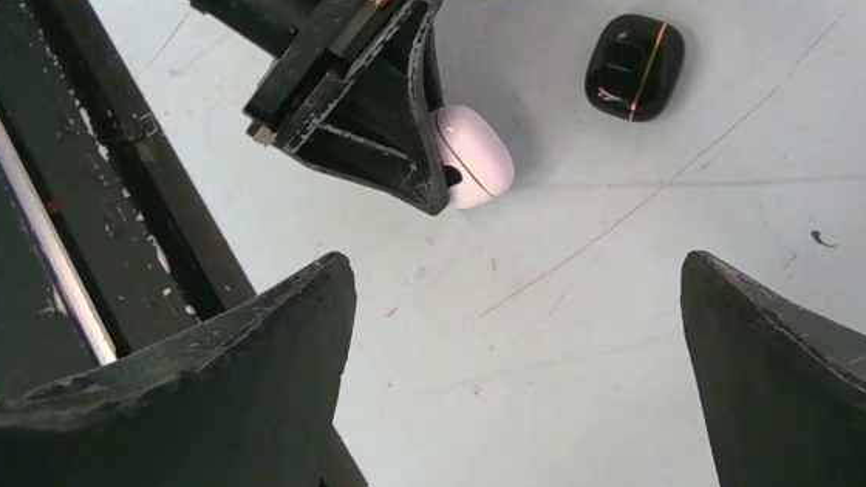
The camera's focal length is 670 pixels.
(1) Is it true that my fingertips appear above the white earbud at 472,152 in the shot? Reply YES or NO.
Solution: NO
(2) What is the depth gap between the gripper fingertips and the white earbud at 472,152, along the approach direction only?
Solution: 13.0 cm
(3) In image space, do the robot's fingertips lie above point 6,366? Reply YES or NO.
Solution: YES
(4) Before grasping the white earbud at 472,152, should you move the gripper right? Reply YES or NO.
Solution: NO
